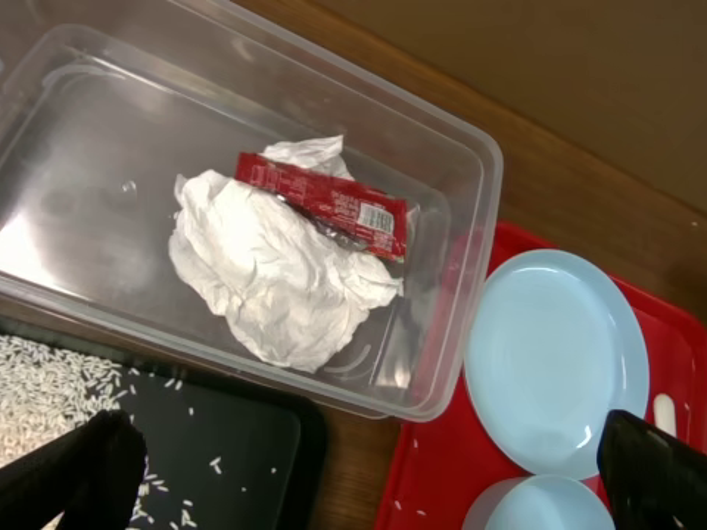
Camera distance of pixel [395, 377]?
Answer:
13.7 in
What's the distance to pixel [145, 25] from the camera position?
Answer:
12.2 in
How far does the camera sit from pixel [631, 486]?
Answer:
3.2 in
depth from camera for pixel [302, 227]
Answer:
12.8 in
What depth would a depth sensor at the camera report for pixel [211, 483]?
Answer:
11.9 in
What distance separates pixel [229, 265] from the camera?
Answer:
12.1 in
